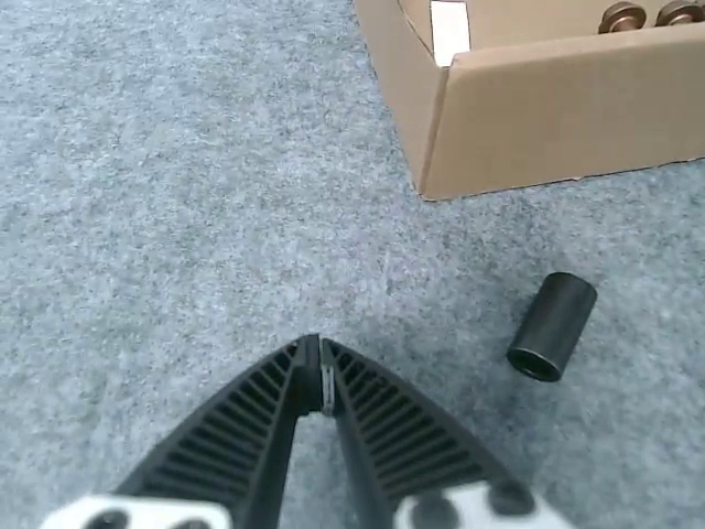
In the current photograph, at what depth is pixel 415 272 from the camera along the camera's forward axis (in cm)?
18.8

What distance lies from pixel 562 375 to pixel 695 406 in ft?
0.16

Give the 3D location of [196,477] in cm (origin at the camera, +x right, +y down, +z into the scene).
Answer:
(-2.5, 3.5, 8.1)

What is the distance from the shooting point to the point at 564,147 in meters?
0.19

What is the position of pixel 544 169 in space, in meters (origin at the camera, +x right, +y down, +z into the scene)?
(0.077, -0.038, 0.199)

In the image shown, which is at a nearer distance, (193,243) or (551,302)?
(551,302)

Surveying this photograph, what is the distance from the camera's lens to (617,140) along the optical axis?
0.19 meters

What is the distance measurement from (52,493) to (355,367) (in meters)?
0.11

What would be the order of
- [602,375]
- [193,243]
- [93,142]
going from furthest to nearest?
[93,142]
[193,243]
[602,375]

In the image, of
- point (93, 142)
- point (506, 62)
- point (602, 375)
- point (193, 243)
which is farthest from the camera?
point (93, 142)

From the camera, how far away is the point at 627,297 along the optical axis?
184 millimetres

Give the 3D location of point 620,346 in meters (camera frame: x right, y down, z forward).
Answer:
(0.094, 0.029, 0.175)

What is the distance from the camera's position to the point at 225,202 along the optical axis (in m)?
0.20

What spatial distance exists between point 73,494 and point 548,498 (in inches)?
5.66

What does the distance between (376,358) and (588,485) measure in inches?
2.98

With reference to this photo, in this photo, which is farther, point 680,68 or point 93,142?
point 93,142

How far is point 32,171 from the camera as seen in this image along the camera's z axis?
0.21 metres

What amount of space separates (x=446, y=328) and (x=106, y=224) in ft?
0.45

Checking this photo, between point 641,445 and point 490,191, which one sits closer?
point 641,445

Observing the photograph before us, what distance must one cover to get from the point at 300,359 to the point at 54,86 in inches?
7.98

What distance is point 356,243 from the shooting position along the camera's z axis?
19.4cm

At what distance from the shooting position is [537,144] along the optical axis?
183 millimetres

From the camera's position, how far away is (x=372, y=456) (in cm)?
8.7
